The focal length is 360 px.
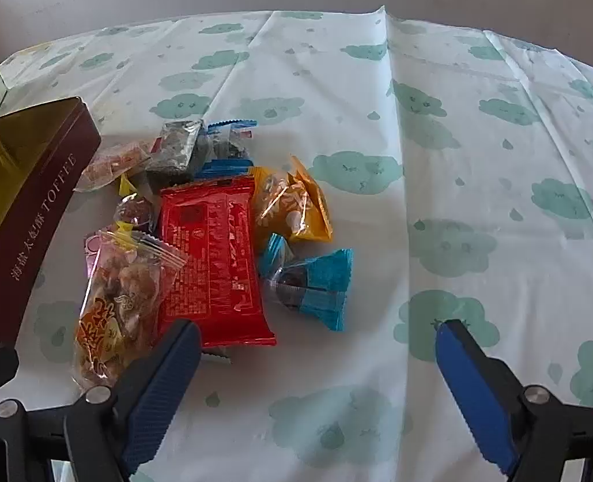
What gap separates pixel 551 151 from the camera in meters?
0.263

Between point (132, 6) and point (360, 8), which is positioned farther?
point (132, 6)

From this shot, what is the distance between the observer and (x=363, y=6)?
37.76 inches

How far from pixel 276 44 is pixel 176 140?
0.766 feet

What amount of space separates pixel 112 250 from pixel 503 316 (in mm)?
225

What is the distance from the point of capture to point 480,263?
205mm

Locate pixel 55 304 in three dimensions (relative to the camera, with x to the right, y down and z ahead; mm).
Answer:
(-170, 46, 204)

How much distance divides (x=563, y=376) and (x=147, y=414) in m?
0.213

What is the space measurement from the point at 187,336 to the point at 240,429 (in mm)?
88

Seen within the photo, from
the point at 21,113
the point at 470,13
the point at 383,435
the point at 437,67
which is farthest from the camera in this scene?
the point at 470,13

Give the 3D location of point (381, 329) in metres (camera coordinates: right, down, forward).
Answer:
(0.046, 0.048, 0.185)

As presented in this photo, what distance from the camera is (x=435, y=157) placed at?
26.1cm

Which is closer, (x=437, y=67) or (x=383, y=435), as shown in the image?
(x=383, y=435)

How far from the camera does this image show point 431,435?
0.487 feet

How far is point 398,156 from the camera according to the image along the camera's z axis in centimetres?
25.8

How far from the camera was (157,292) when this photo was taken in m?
0.162

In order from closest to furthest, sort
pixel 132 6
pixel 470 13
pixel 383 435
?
pixel 383 435 → pixel 470 13 → pixel 132 6

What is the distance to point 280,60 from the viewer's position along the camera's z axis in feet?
1.202

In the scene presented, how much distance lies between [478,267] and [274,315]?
0.130 metres

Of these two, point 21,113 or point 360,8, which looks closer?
point 21,113

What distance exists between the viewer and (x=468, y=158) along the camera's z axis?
10.22 inches

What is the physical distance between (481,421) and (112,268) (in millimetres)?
171

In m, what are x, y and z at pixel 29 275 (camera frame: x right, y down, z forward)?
(-0.200, 0.029, 0.209)
